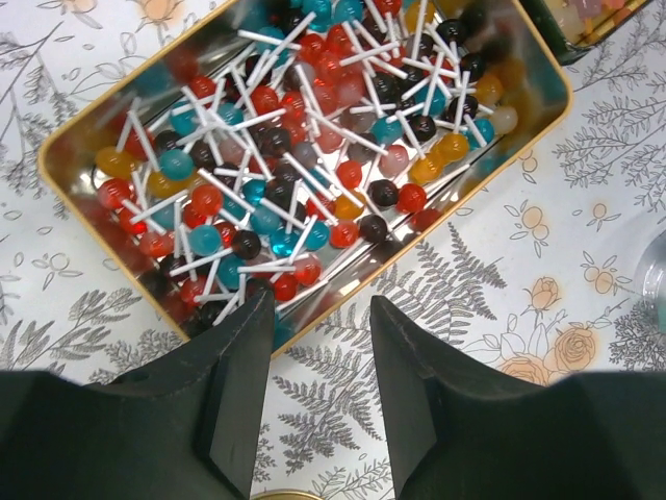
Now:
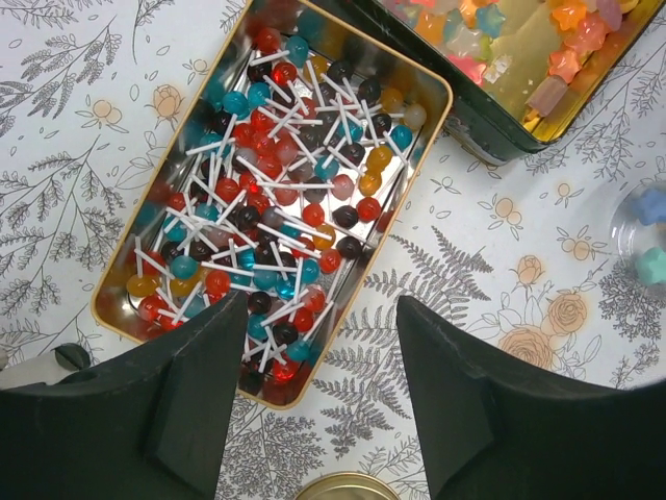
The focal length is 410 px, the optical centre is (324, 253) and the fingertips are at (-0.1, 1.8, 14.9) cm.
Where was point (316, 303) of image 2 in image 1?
[309, 275]
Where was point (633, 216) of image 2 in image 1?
[664, 256]
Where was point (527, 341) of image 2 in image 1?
[526, 372]
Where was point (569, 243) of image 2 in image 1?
[593, 271]
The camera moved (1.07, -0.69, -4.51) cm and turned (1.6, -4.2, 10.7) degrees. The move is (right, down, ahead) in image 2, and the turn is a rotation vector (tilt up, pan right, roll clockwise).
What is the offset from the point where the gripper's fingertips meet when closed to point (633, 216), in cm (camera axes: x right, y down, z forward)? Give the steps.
In image 1: (664, 256)
Lens distortion: small
Without the rotation = (664, 256) rotated by (-1.6, 4.2, -10.7) degrees = (713, 198)
Disparity in x = 713 − 633 = 80 px
Pixels from centre = 713 − 324 = 389 px
Depth = (focal length × move right − pixels from centre × move ahead) / disparity = (410 × 1.07 − 389 × (-4.51)) / 80 = (438.7 − (-1754.39)) / 80 = 2193.09 / 80 = 27.4 cm
Right of the camera ≈ 21.0 cm
Down from the camera ≈ -2.6 cm
From the fingertips = (right, down, depth) − fingertips = (21.0, -2.6, 27.4) − (-0.1, 1.8, 14.9) = (21.1, -4.4, 12.5) cm
Between the fingers? no
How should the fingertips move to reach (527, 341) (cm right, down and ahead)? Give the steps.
In image 1: (526, 372)
Lens distortion: small
Without the rotation = (526, 372) rotated by (-1.6, 4.2, -10.7) degrees = (587, 345)
Disparity in x = 587 − 527 = 60 px
Pixels from centre = 587 − 324 = 263 px
Depth = (focal length × move right − pixels from centre × move ahead) / disparity = (410 × 1.07 − 263 × (-4.51)) / 60 = (438.7 − (-1186.13)) / 60 = 1624.83 / 60 = 27.1 cm
Right of the camera = (x − centre x) × depth / focal length = (527 − 324) × 27.1 / 410 = 13.4 cm
Down from the camera = (y − centre y) × depth / focal length = (341 − 253) × 27.1 / 410 = 5.8 cm
From the fingertips = (right, down, depth) − fingertips = (13.4, 5.8, 27.1) − (-0.1, 1.8, 14.9) = (13.5, 4.0, 12.2) cm
Between the fingers? no
